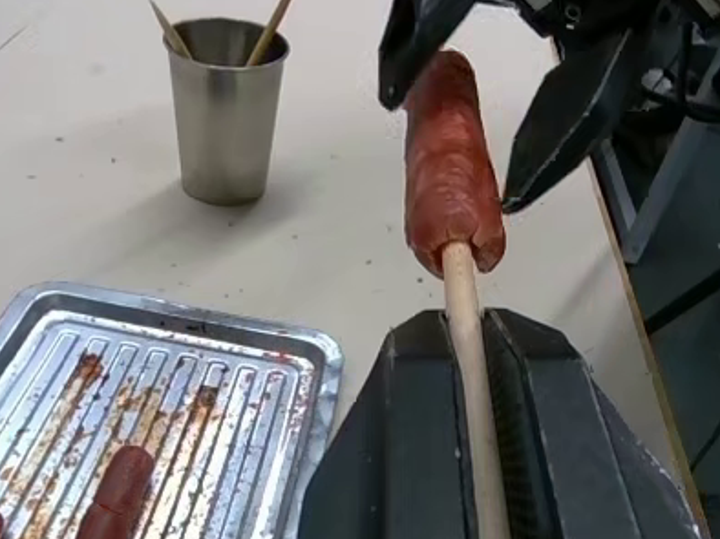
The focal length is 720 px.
Along the viewing direction, how far away is the cup at column 229, row 106?
A. 216 mm
B. 394 mm
B

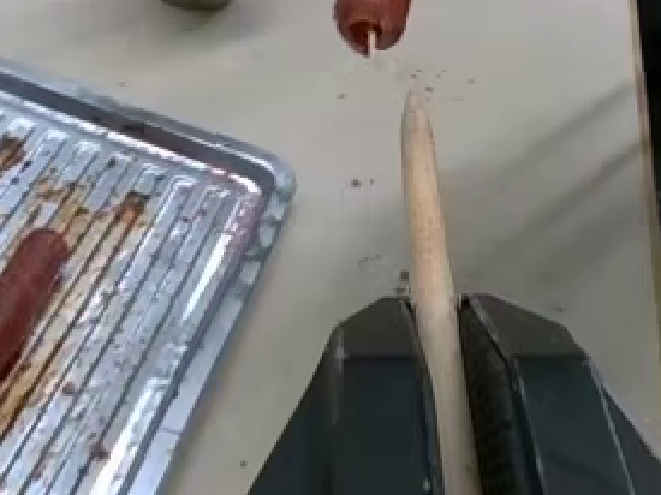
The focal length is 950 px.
Along the viewing direction, how far away is the spot at pixel column 114, row 335?
A. 430 mm
B. 218 mm
C. 156 mm
D. 306 mm
D

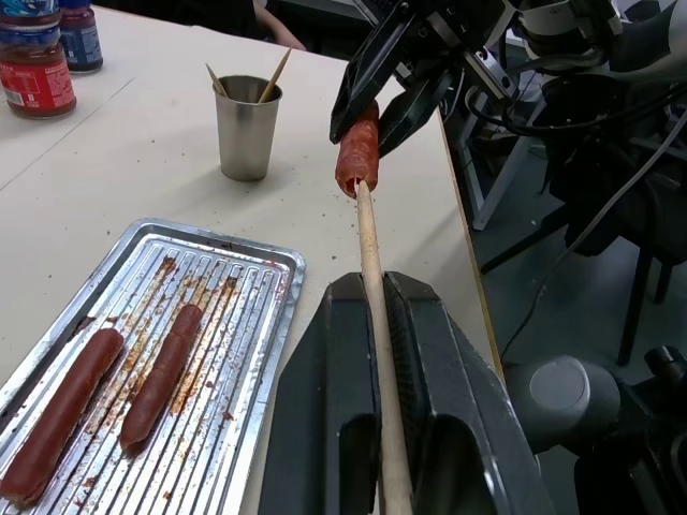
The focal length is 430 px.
Along the viewing direction, how far away is the wooden skewer at column 370, row 268?
A. 99 mm
B. 154 mm
A

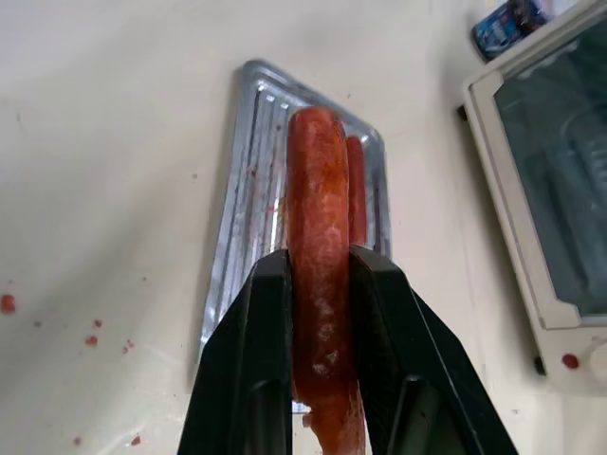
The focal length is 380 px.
Along the viewing direction, how far away is the sausage at column 319, row 283?
A. 83 mm
B. 120 mm
C. 58 mm
D. 40 mm
A

